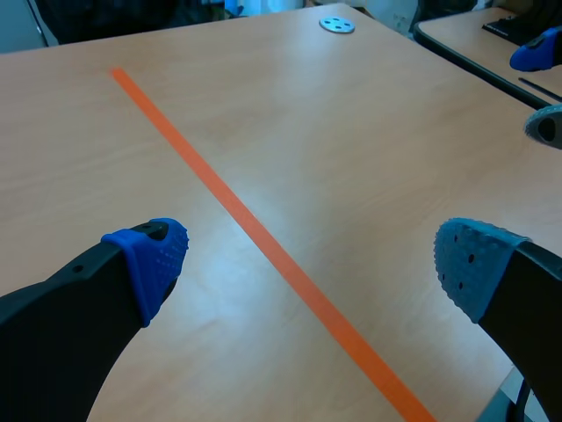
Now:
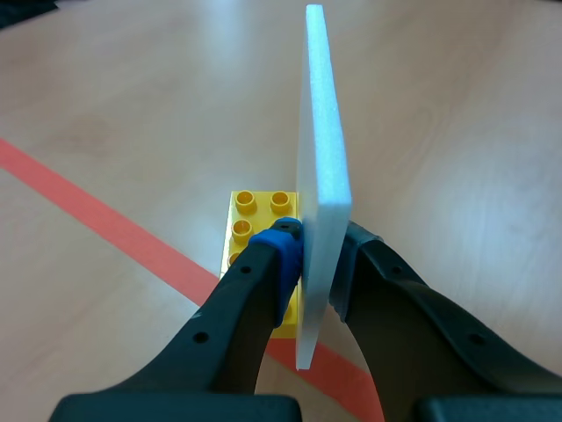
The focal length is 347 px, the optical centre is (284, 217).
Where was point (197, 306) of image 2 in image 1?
[265, 257]
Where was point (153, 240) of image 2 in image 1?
[246, 211]
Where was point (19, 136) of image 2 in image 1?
[174, 117]
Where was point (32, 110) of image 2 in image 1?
[183, 101]
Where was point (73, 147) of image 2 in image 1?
[206, 136]
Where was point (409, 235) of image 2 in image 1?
[394, 260]
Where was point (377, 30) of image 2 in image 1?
[427, 118]
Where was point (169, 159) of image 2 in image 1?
[264, 165]
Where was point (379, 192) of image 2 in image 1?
[386, 230]
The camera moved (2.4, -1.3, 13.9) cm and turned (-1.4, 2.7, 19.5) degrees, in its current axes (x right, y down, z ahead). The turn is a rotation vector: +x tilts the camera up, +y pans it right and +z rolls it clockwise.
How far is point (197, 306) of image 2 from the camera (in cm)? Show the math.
Match in image 1: (265, 257)
Lens distortion: small
Corrected for the turn = (265, 257) rotated by (1.4, -2.7, -19.5) degrees = (262, 255)
Disparity in x = 262 - 197 = 65 px
Pixels from centre = 262 - 284 = -22 px
Depth = (focal length * move right - pixels from centre * move ahead) / disparity = (347 * 2.4 - (-22) * 13.9) / 65 = (832.8 - (-305.8)) / 65 = 1138.6 / 65 = 17.5 cm
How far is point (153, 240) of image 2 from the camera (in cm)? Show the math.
Match in image 1: (246, 211)
Lens distortion: small
Corrected for the turn = (246, 211) rotated by (1.4, -2.7, -19.5) degrees = (228, 218)
Disparity in x = 228 - 153 = 75 px
Pixels from centre = 228 - 284 = -56 px
Depth = (focal length * move right - pixels from centre * move ahead) / disparity = (347 * 2.4 - (-56) * 13.9) / 75 = (832.8 - (-778.4)) / 75 = 1611.2 / 75 = 21.5 cm
